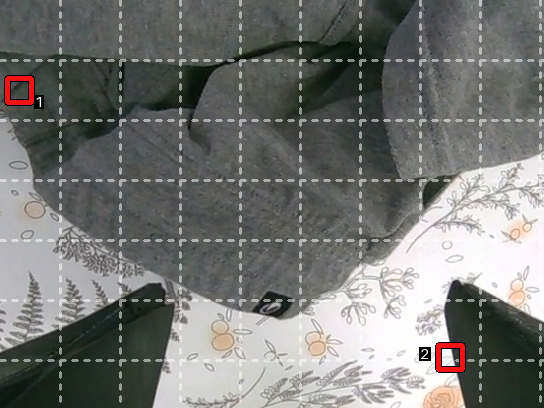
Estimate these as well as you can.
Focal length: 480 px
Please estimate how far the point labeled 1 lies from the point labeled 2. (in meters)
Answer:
0.283
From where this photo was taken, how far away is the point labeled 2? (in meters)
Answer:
0.299
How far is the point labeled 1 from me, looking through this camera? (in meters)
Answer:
0.217
